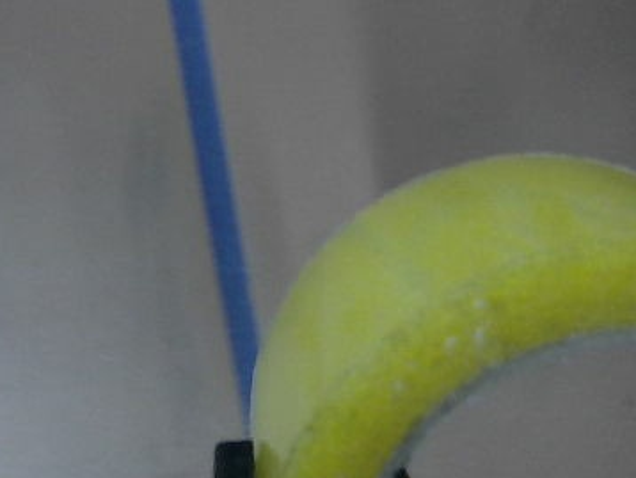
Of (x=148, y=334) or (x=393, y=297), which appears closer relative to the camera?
(x=393, y=297)

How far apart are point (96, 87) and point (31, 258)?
2.30 inches

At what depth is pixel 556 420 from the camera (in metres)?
0.29

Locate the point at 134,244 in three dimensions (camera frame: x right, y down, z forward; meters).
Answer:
(-0.059, 0.002, 0.261)

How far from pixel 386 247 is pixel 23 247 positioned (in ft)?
0.49

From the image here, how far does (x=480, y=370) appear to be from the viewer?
5.04 inches

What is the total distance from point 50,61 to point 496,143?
14.4 cm

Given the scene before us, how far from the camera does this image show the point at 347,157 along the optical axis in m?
0.27

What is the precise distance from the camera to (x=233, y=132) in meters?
0.26

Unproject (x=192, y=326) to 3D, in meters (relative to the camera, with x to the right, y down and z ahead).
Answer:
(-0.041, 0.028, 0.268)

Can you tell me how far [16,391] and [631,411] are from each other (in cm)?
20.6

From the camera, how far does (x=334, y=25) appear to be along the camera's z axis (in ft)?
0.85

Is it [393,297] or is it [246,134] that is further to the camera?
[246,134]

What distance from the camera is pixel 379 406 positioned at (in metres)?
0.13

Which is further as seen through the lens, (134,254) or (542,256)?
(134,254)

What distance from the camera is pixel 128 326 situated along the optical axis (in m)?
0.27

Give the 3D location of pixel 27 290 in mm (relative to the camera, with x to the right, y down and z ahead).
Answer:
(-93, 17, 259)

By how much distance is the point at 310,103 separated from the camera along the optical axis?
261mm

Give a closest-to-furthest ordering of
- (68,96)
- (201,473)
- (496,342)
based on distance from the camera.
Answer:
1. (496,342)
2. (68,96)
3. (201,473)

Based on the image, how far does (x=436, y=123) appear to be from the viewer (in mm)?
268

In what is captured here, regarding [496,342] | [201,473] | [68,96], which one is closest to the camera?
[496,342]

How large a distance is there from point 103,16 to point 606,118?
0.540 feet

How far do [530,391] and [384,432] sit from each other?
0.558 feet
